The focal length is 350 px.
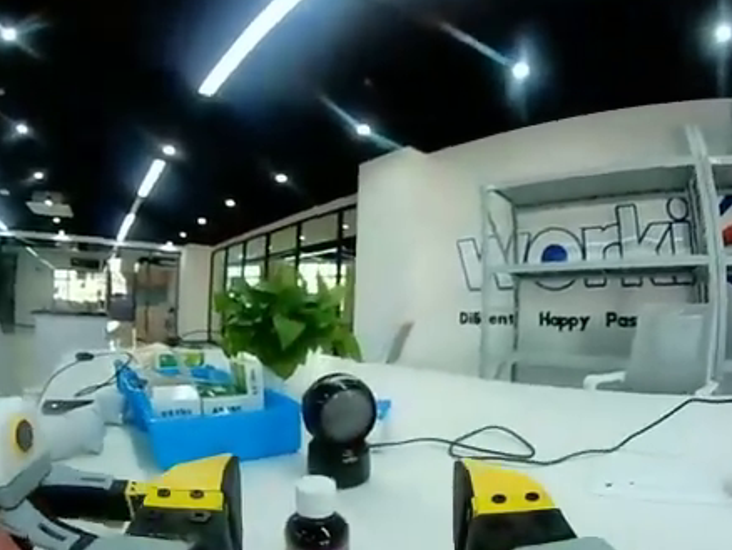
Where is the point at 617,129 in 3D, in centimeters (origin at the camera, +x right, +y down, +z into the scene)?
(190.5, -113.2, 202.5)

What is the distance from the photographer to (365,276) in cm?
354.2

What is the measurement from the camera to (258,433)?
0.435m

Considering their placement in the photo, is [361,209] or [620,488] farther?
[361,209]

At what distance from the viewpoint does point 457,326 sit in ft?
9.699

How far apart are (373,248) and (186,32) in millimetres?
2597

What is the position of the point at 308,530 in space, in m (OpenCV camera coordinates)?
(-0.038, 0.169, 0.188)

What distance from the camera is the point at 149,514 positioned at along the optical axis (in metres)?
0.061

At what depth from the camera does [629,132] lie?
195.2 centimetres

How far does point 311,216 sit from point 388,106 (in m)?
2.769

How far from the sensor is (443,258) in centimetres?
312.9

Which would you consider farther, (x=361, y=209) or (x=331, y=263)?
(x=331, y=263)

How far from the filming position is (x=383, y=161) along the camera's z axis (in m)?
3.516

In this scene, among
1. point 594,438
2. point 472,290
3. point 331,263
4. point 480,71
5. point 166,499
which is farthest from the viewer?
point 331,263

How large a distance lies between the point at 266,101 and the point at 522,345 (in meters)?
3.022

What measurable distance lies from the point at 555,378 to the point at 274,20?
2957mm

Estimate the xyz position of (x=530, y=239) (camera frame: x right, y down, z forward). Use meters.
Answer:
(1.279, -0.284, 2.543)

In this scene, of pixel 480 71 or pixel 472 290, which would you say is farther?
pixel 472 290

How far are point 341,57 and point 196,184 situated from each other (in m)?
3.263

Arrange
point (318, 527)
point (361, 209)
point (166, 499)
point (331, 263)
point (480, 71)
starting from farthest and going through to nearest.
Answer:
point (331, 263), point (361, 209), point (480, 71), point (318, 527), point (166, 499)

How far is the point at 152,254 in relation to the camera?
5.713 m

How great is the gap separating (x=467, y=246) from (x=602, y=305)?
4.153 feet

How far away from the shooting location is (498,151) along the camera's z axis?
2804mm
